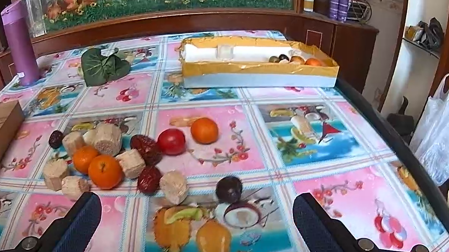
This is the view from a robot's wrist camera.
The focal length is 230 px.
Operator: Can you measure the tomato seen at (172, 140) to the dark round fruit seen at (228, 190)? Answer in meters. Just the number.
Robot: 0.087
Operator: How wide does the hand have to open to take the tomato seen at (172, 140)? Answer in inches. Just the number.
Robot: 1.2
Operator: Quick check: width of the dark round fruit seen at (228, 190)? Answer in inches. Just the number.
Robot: 0.9
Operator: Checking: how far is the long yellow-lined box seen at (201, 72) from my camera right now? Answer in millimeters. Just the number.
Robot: 364
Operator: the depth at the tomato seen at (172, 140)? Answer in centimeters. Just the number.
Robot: 25.3
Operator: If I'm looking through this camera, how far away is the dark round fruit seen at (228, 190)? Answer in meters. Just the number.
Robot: 0.200
